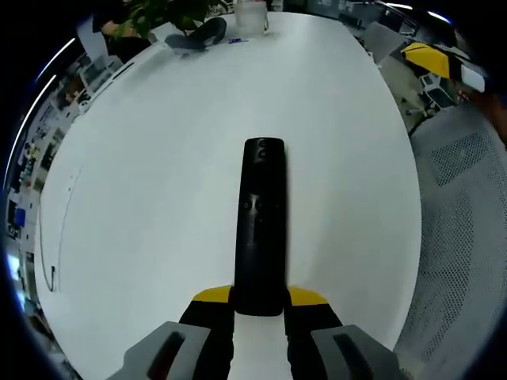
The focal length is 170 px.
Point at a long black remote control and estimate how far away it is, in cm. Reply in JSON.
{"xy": [259, 289], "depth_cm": 10.5}
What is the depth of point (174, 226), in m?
0.144
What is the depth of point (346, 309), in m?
0.114
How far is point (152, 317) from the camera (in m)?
0.116
